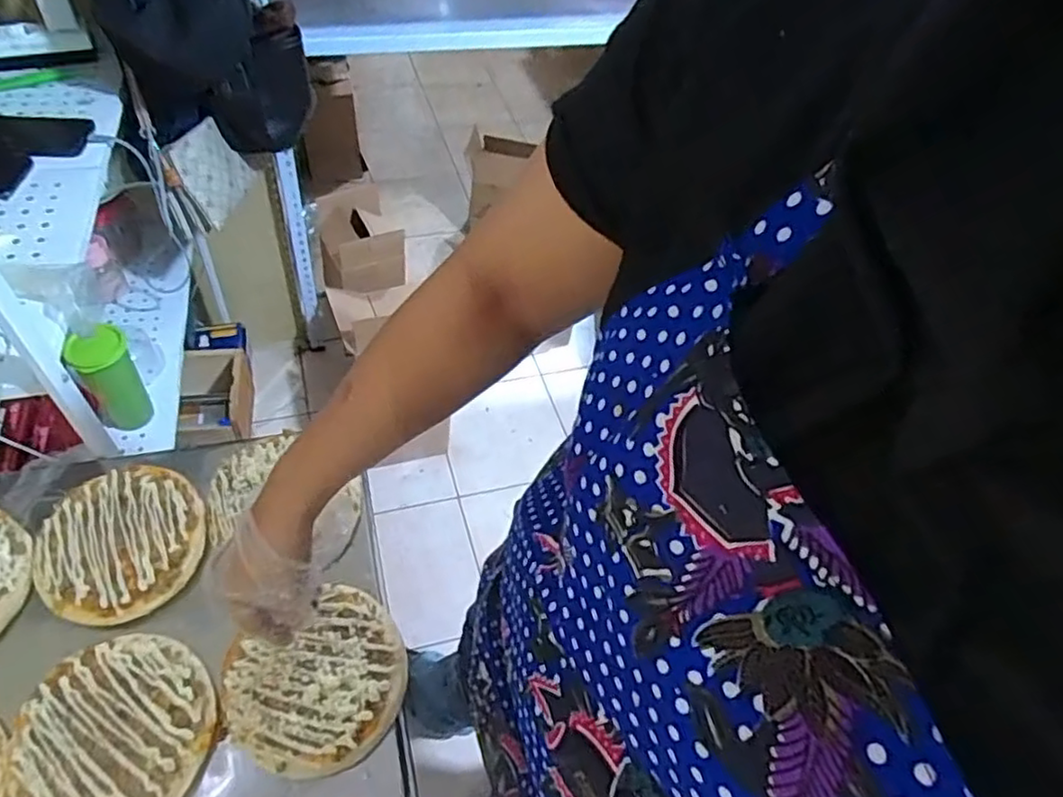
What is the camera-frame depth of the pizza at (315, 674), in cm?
55.1
